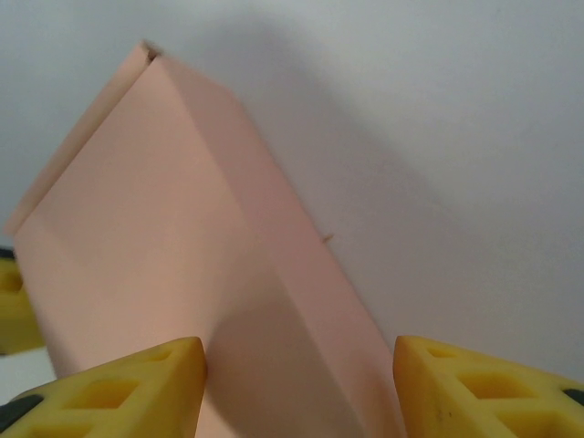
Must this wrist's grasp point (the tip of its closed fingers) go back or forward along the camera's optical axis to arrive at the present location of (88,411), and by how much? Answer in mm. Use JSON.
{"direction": "back", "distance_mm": 34}

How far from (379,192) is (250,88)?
64 millimetres

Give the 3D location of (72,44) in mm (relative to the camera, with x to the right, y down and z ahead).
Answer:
(-118, -93, 188)

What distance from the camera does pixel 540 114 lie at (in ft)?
0.309

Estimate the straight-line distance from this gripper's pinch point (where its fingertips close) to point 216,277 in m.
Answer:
0.029

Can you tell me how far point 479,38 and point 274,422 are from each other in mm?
118

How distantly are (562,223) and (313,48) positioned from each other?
9.4 cm

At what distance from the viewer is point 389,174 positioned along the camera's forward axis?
112 mm

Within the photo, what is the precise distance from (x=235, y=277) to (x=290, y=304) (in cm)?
1.6

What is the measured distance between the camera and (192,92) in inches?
4.33

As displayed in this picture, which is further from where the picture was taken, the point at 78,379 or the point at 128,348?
the point at 128,348

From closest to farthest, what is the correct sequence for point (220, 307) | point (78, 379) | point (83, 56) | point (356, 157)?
1. point (78, 379)
2. point (220, 307)
3. point (356, 157)
4. point (83, 56)

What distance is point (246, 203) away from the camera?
0.095 meters

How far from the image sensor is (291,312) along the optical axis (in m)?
0.084

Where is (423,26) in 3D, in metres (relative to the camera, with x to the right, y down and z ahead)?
(0.040, -0.059, 0.108)

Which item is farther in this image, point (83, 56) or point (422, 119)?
point (83, 56)

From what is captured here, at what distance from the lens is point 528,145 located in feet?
0.313

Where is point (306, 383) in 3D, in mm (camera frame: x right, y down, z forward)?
(3, 38, 82)

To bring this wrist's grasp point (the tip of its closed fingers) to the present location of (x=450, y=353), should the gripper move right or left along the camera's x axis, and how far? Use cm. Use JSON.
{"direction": "right", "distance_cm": 3.4}

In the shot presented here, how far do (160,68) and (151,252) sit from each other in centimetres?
5.5

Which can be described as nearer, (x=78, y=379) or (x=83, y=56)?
(x=78, y=379)

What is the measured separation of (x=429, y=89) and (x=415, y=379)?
0.081 m

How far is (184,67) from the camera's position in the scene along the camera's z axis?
11.6 centimetres

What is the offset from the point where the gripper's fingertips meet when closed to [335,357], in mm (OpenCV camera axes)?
(9, -3, -9)

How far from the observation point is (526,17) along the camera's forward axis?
96 millimetres

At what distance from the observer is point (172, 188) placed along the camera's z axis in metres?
0.101

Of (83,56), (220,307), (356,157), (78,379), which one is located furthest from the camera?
(83,56)
